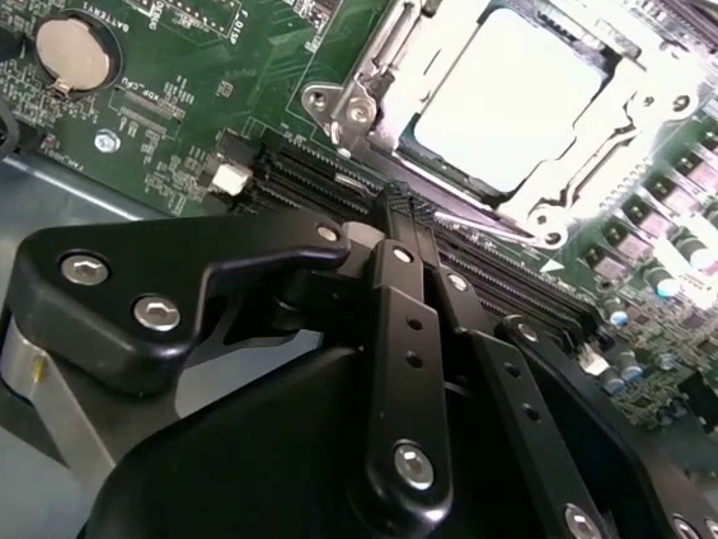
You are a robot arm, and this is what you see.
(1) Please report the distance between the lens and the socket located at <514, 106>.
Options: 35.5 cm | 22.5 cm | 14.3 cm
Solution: 14.3 cm
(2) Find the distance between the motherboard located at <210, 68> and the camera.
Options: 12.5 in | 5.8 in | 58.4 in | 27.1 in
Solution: 5.8 in
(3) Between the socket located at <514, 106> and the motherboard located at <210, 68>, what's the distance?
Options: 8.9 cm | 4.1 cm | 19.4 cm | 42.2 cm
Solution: 8.9 cm
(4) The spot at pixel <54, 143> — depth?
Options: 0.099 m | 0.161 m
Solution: 0.161 m
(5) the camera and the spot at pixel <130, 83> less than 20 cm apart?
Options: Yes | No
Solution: Yes
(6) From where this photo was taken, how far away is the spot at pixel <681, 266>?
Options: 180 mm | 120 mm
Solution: 180 mm
